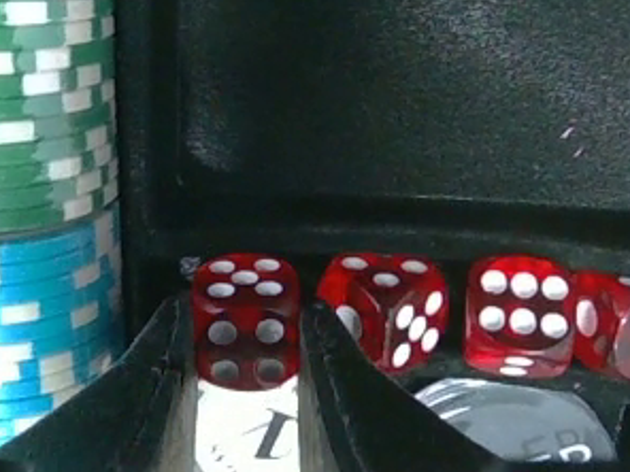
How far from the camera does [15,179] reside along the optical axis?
118 mm

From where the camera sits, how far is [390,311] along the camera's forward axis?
14.0cm

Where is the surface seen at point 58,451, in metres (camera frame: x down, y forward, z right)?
(0.020, 0.078, -0.024)

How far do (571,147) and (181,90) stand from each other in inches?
2.79

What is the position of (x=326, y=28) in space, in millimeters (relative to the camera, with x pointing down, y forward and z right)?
(-36, 145, 2)

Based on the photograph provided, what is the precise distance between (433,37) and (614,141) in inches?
1.49

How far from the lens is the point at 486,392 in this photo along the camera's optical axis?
168 millimetres

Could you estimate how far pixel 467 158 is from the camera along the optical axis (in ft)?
0.505

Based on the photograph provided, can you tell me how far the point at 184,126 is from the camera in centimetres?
15.1

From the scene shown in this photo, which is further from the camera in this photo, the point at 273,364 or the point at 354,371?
the point at 273,364

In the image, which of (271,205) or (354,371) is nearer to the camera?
(354,371)

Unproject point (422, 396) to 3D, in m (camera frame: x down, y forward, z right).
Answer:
(0.032, 0.170, 0.021)

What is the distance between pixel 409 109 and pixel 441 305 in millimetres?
35

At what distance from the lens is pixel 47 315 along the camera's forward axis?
12.7 centimetres

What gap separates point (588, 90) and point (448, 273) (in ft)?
0.133

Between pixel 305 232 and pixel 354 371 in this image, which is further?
pixel 305 232

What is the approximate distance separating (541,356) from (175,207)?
0.223 ft

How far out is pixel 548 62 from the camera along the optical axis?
147mm

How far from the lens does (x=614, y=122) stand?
0.151 m

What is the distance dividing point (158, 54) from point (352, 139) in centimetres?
3.8

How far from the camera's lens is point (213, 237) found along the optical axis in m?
0.148
